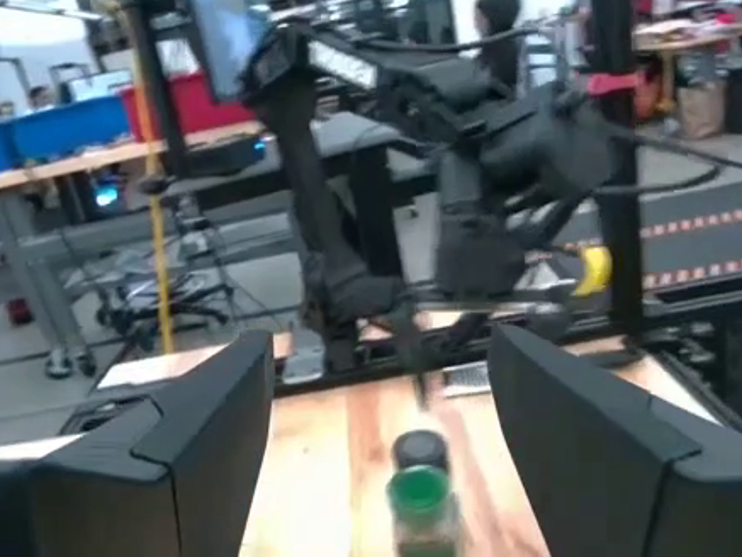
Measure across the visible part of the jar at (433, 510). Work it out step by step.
Actual size ≈ 4.2 cm
Opposite edges: (394, 516), (456, 507)
Apparent size = √((456 − 394)² + (516 − 507)²) = 63 px
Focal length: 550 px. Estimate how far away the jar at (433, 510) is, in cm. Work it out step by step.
Distance from the camera = focal length × actual size ÷ apparent size = 550 × 4.2 ÷ 63 = 36.7 cm
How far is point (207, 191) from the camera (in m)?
1.054
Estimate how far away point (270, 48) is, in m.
0.563
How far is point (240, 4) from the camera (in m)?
1.120
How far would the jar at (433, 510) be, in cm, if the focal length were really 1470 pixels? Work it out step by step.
Distance from the camera = focal length × actual size ÷ apparent size = 1470 × 4.2 ÷ 63 = 98.0 cm
